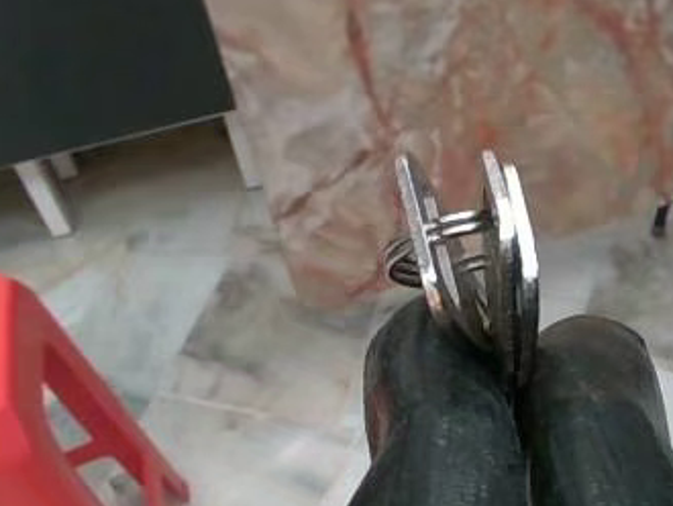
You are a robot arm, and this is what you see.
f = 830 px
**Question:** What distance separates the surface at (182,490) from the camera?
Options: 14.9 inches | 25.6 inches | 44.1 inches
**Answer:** 44.1 inches

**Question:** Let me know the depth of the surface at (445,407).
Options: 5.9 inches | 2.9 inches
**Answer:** 2.9 inches

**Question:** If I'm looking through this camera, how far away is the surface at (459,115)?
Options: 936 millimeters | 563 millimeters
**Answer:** 936 millimeters

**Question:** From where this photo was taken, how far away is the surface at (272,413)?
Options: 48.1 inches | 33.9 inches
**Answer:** 48.1 inches

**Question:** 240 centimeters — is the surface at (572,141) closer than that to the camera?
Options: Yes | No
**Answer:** Yes

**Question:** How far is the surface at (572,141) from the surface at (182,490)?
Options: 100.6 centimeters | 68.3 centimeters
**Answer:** 68.3 centimeters

